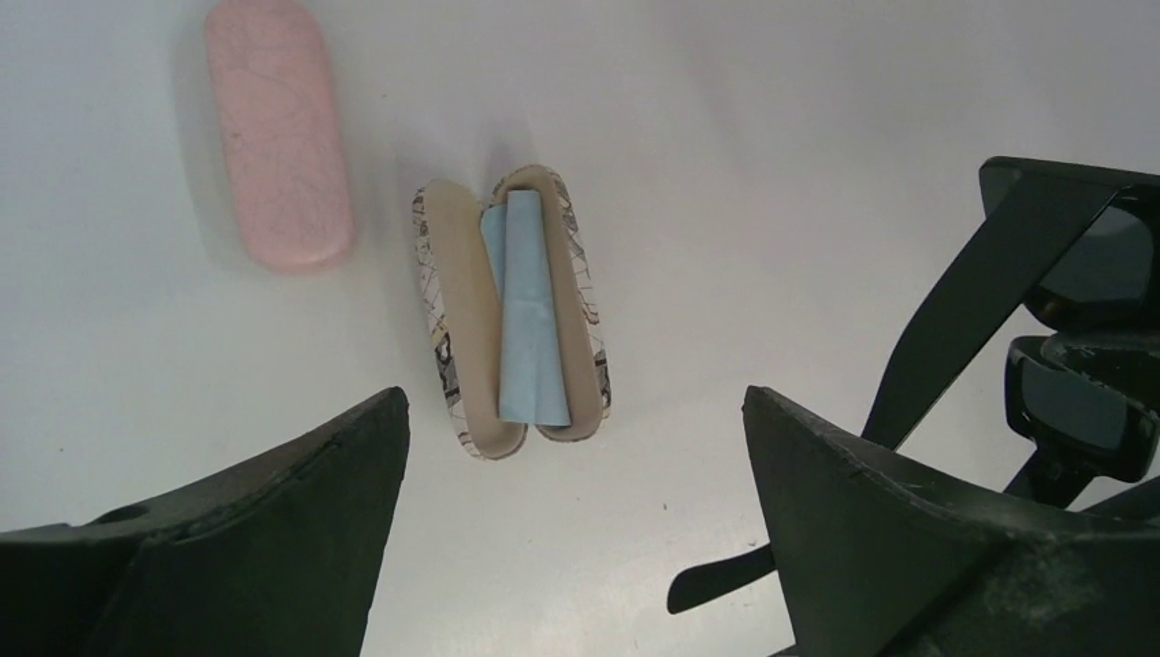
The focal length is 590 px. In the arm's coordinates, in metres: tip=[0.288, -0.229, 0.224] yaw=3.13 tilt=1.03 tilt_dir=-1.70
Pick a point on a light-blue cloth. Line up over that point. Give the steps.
Light-blue cloth: at (534, 403)
Spot straight below the gripper: (516, 411)
Error right in the picture ≈ 0.010 m
Error up in the picture ≈ 0.004 m
Picture right, in the arm's axes = (cos(yaw), sin(yaw)) = (cos(3.13), sin(3.13)) = (-1.000, 0.012)
Picture up, in the arm's axes = (-sin(yaw), cos(yaw)) = (-0.012, -1.000)
Move = error right · picture right + error up · picture up = 0.010 · (-1.000, 0.012) + 0.004 · (-0.012, -1.000) = (-0.010, -0.004) m
New position = tip + move = (0.288, -0.229) + (-0.010, -0.004) = (0.278, -0.233) m
Length of the move = √((-0.010)² + (-0.004)²) = 0.011 m
Lined up before the move (within 0.02 m)? 0.011 < 0.02, so yes
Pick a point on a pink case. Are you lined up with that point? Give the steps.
Pink case: at (263, 34)
Spot straight below the gripper: (516, 411)
Error right in the picture ≈ -0.142 m
Error up in the picture ≈ 0.204 m
Picture right, in the arm's axes = (cos(yaw), sin(yaw)) = (cos(3.13), sin(3.13)) = (-1.000, 0.012)
Picture up, in the arm's axes = (-sin(yaw), cos(yaw)) = (-0.012, -1.000)
Move = error right · picture right + error up · picture up = -0.142 · (-1.000, 0.012) + 0.204 · (-0.012, -1.000) = (0.140, -0.206) m
New position = tip + move = (0.288, -0.229) + (0.140, -0.206) = (0.428, -0.435) m
Length of the move = √(0.140² + (-0.206)²) = 0.249 m
Lined up (within 0.02 m)? 0.249 ≥ 0.02, so no
